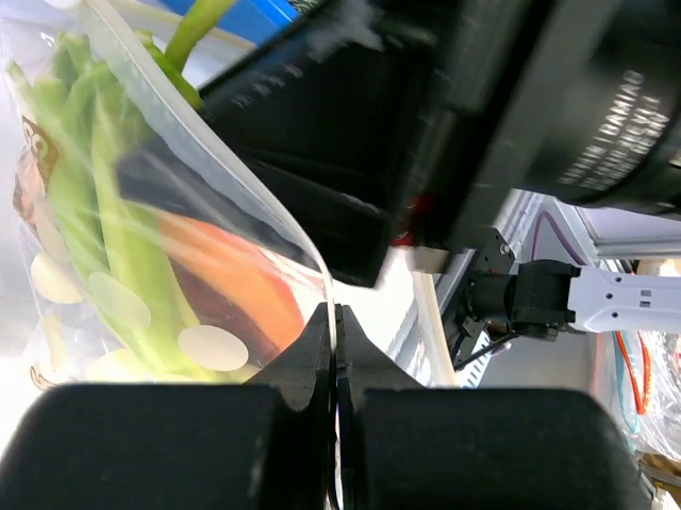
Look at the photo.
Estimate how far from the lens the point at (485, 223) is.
0.105m

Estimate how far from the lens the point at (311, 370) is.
0.085m

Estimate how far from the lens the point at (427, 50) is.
0.086m

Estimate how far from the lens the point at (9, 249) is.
0.282m

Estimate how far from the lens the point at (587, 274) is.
0.425m

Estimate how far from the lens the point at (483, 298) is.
0.527m

